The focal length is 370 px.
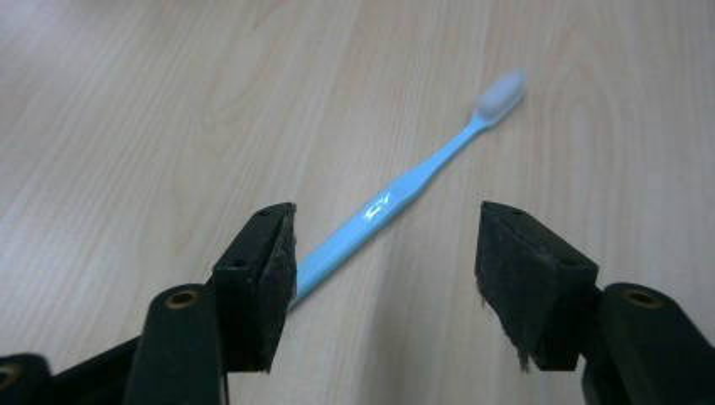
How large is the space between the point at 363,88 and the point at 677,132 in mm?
149

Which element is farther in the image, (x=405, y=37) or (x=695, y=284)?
(x=405, y=37)

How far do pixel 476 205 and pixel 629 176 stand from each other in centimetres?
6.6

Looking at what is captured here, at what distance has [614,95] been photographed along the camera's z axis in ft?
0.577

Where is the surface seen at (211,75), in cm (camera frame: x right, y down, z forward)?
(-9.2, -8.1, 23.2)

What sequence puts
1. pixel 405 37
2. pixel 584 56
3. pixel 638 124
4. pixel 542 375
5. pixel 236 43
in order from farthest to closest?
pixel 236 43 → pixel 405 37 → pixel 584 56 → pixel 638 124 → pixel 542 375

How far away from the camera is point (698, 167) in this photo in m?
0.153

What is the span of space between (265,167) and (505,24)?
158 millimetres

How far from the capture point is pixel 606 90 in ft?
0.584

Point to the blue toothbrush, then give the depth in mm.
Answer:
(395, 203), 164 mm

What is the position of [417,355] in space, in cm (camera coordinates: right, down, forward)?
(2.4, 5.9, 14.0)

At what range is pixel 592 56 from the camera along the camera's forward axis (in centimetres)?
18.8

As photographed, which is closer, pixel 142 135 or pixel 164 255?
pixel 164 255

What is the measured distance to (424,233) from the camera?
0.162 metres

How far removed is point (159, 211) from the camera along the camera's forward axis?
7.49 inches

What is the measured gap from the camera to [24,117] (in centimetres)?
24.8

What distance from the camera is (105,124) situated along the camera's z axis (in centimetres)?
22.9

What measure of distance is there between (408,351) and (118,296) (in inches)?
5.42
